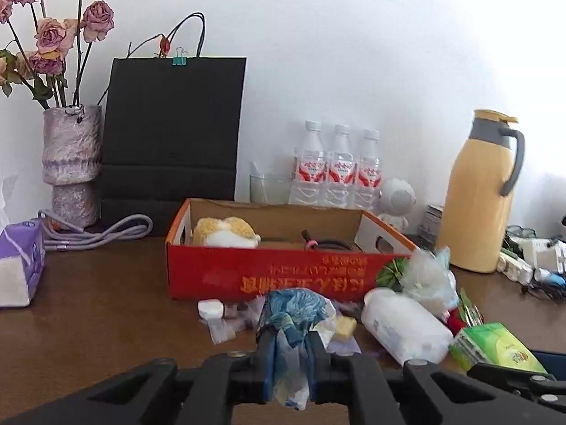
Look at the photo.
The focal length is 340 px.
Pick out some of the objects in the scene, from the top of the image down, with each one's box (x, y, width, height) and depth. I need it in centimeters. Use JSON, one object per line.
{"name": "black paper bag", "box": [100, 57, 146, 179], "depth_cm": 52.8}
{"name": "ceramic flower vase", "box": [42, 106, 60, 122], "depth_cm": 50.0}
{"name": "yellow thermos jug", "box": [436, 109, 88, 164], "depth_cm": 53.7}
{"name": "clear water bottle", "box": [289, 121, 37, 84], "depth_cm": 65.5}
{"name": "clear water bottle", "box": [325, 124, 30, 84], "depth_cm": 65.0}
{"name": "clear water bottle", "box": [353, 130, 28, 81], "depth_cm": 67.7}
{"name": "red cardboard box", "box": [166, 199, 251, 102], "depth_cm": 38.8}
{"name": "grey coiled cable", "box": [38, 210, 115, 41], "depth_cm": 52.8}
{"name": "plush toy", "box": [192, 217, 68, 31], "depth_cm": 49.2}
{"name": "white plastic container", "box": [361, 288, 92, 78], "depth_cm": 31.5}
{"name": "green box", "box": [450, 323, 97, 50], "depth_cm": 16.6}

